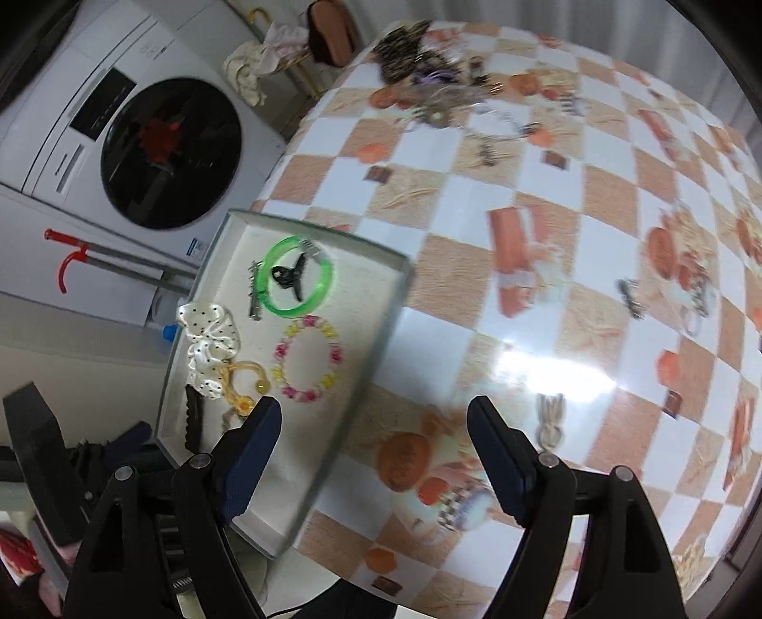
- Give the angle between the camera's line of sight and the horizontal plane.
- 69°
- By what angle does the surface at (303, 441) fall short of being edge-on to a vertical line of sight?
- 88°
